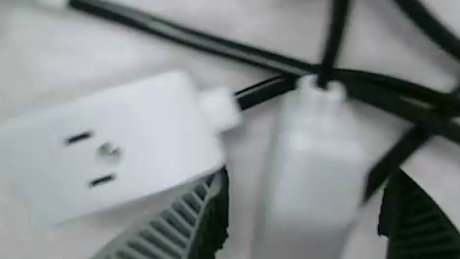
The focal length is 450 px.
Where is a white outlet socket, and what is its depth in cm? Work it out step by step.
Location: (106, 149)
Edges: (15, 178), (210, 116)
Apparent size = √((210 - 15)² + (178 - 116)²) = 205 px
True size ≈ 5.0 cm
Distance from the camera = focal length × true size / apparent size = 450 × 5.0 / 205 = 11.0 cm
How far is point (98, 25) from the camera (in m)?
0.113
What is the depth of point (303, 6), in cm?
11.0
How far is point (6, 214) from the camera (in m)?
0.132
